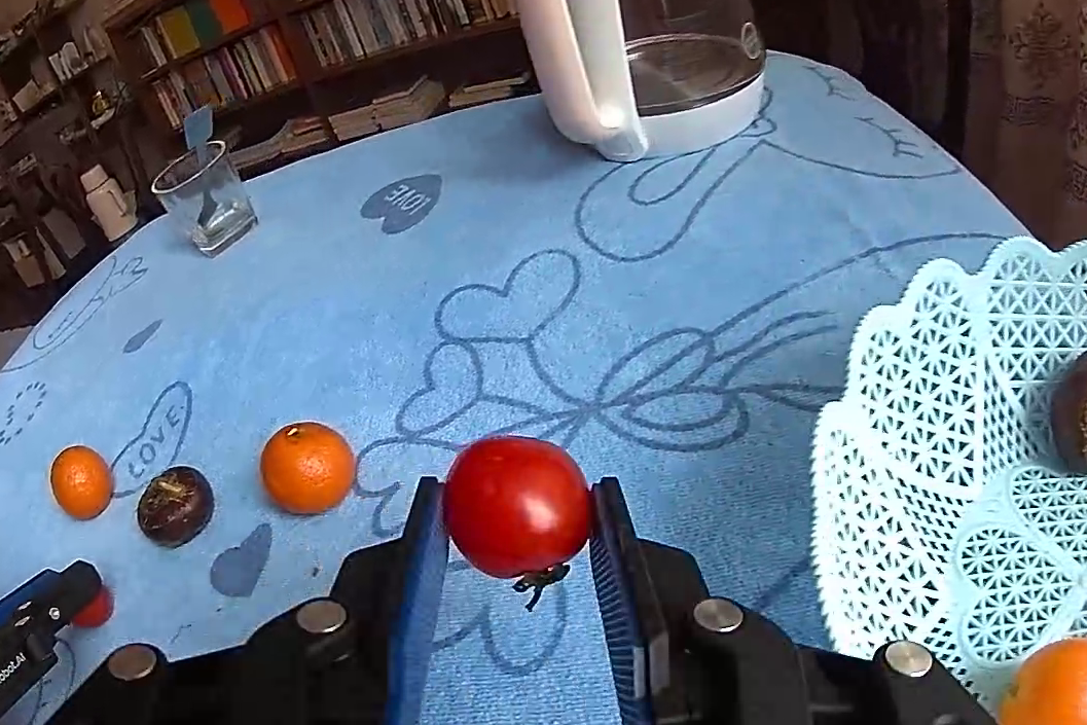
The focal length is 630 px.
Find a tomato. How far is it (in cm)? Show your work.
Location: (517, 499)
Opposite edges: (443, 506), (589, 506)
Size in pixels = 589 - 443 = 146 px
Physical size ~ 2.7 cm
Distance from the camera = focal length * physical size / size in pixels = 630 * 2.7 / 146 = 11.7 cm
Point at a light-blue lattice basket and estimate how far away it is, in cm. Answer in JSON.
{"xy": [951, 531], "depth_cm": 16.0}
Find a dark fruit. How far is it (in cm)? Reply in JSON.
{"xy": [174, 508], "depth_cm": 24.9}
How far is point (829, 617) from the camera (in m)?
0.11
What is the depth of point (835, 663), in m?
0.07
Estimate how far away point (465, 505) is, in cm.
11.4
